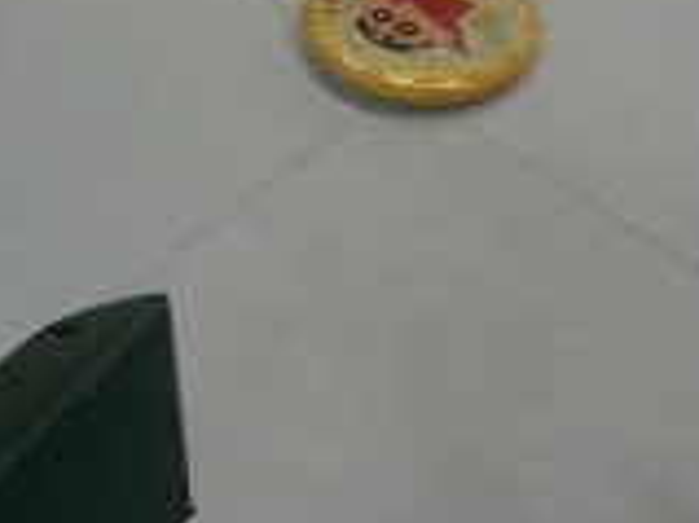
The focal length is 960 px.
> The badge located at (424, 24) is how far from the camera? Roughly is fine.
0.17 metres
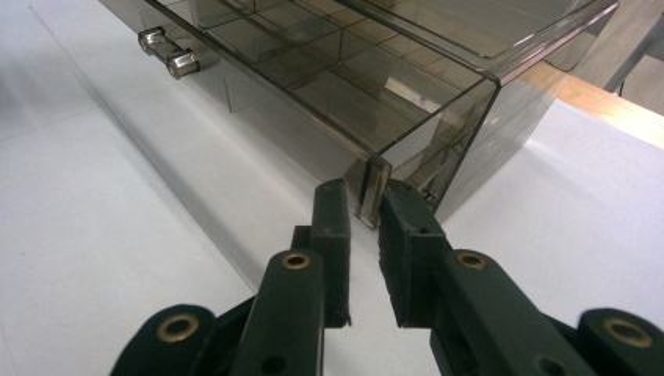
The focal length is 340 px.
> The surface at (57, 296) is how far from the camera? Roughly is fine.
0.16 metres
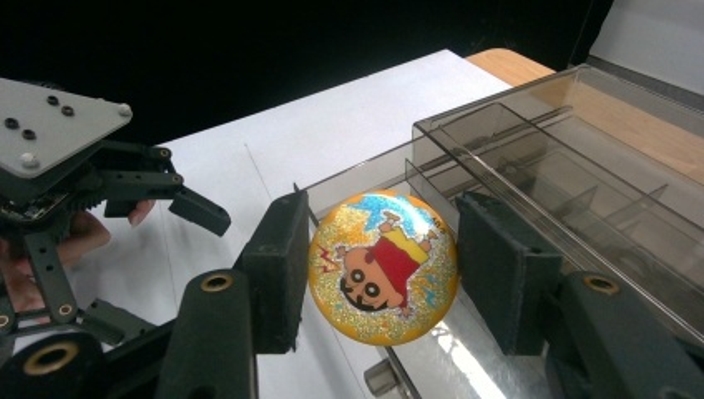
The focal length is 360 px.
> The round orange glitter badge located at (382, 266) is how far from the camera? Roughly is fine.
0.08 metres
